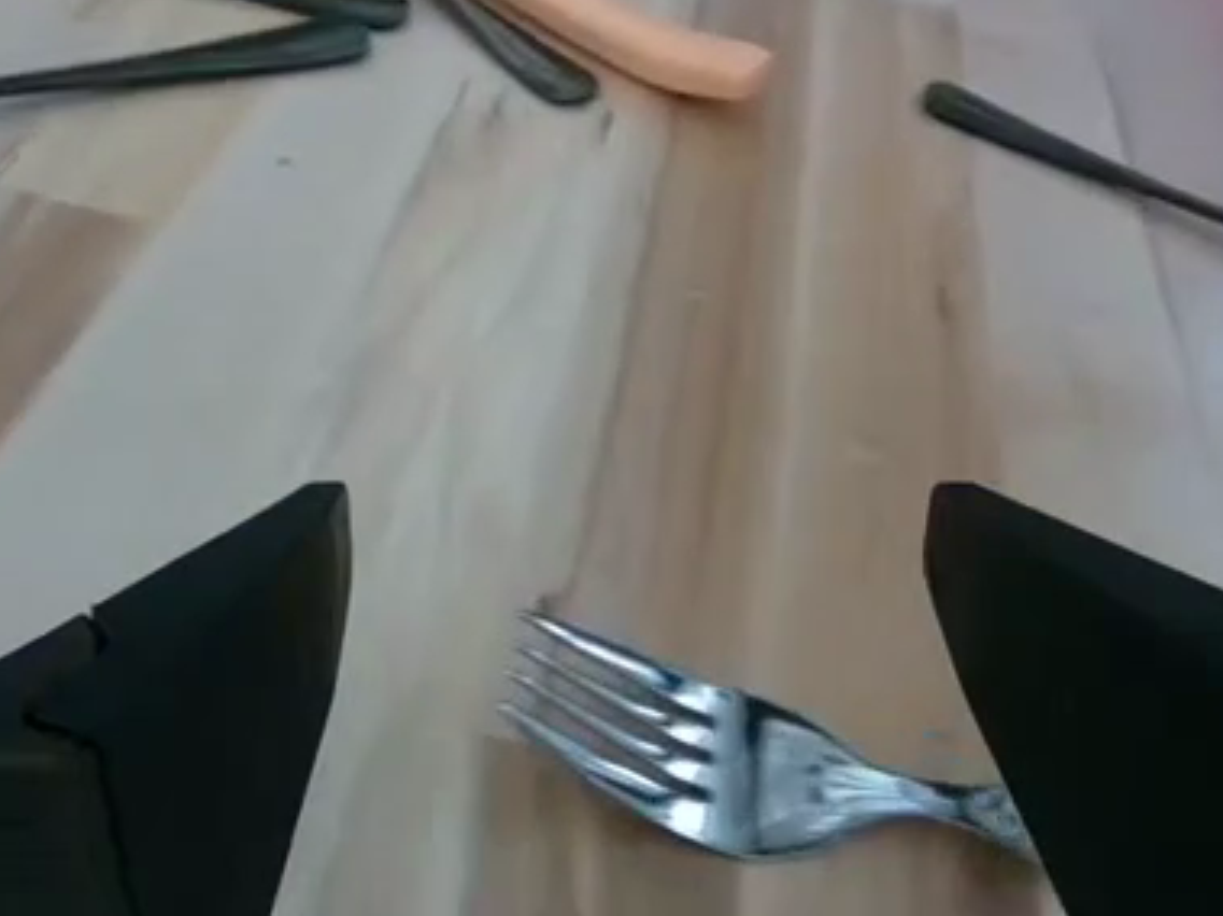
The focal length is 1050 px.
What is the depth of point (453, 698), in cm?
15.5
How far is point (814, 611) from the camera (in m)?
0.173
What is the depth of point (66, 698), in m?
0.063
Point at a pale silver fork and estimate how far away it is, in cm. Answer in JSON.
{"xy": [714, 749], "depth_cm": 15.3}
